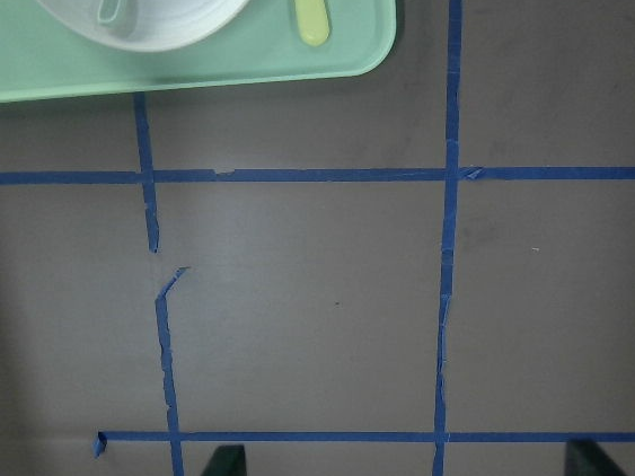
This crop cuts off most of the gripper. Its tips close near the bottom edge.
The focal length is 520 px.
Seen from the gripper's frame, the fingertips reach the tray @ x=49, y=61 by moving 25.3cm to the left, 18.8cm up and 25.4cm forward.
